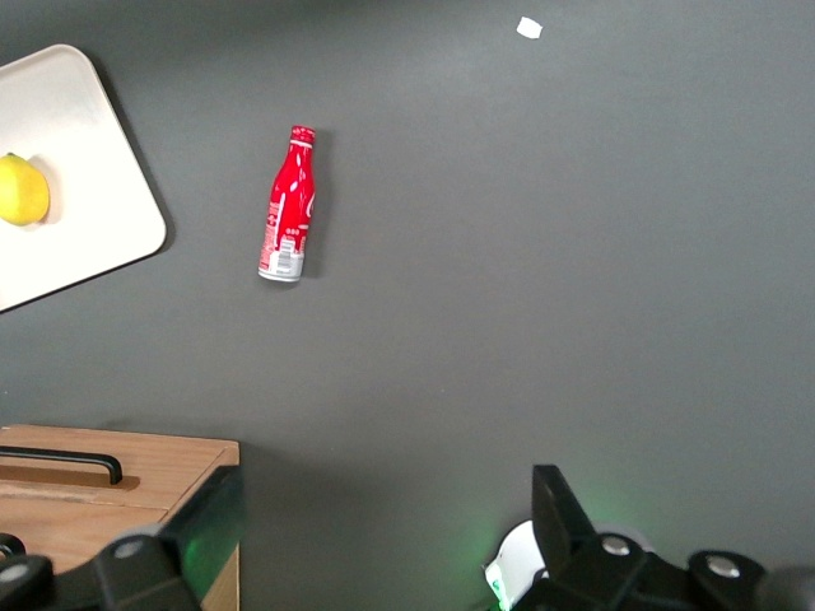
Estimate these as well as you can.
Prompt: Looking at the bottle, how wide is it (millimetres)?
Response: 53 mm.

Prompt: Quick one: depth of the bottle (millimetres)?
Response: 594 mm.

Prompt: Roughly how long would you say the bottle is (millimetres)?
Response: 186 mm.

